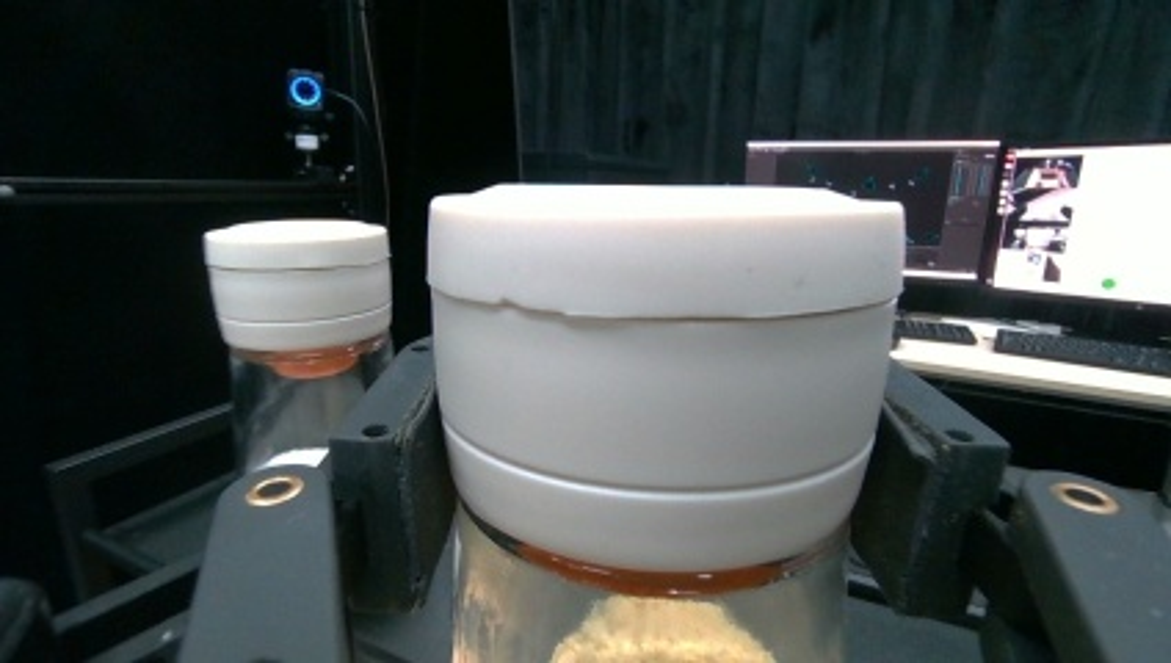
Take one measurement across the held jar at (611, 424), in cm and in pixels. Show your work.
Physical size ≈ 5.0 cm
Opposite edges: (443, 424), (876, 424)
Size in pixels = 876 - 443 = 433 px
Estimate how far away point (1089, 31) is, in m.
1.595
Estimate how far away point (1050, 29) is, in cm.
163.4
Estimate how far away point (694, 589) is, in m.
0.064
